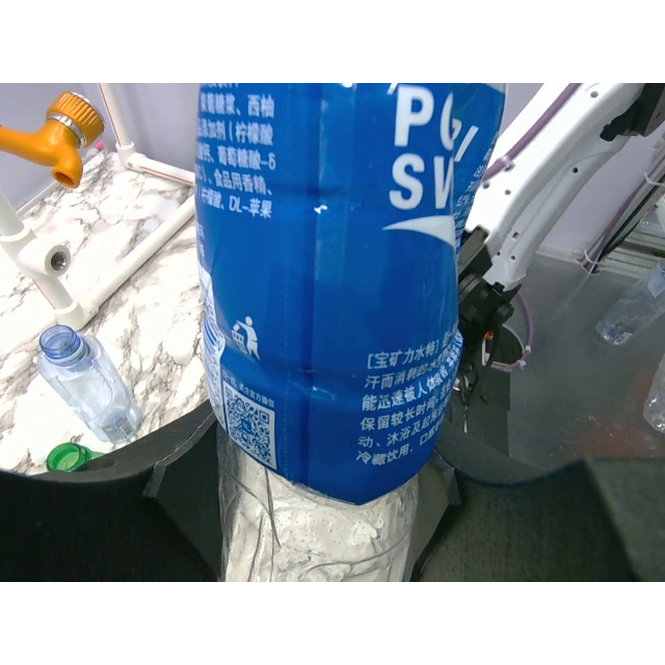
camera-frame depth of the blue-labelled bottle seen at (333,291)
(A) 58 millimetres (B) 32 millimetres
(A) 58 millimetres
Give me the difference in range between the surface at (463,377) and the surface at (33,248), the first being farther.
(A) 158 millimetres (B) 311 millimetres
(A) 158 millimetres
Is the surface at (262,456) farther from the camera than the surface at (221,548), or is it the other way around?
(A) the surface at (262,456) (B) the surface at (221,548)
(B) the surface at (221,548)
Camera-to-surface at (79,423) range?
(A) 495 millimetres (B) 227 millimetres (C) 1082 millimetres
(A) 495 millimetres
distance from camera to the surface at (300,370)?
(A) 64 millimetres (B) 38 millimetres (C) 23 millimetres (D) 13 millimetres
(A) 64 millimetres
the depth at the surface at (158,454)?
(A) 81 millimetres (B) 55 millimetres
(A) 81 millimetres
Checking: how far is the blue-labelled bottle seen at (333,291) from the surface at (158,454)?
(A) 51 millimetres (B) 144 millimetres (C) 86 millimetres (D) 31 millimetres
(A) 51 millimetres
